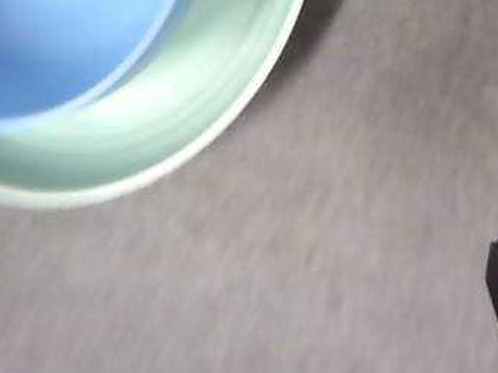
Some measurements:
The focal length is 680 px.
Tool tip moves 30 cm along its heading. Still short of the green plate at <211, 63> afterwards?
No.
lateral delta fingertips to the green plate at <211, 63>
Left: 1.1 cm.
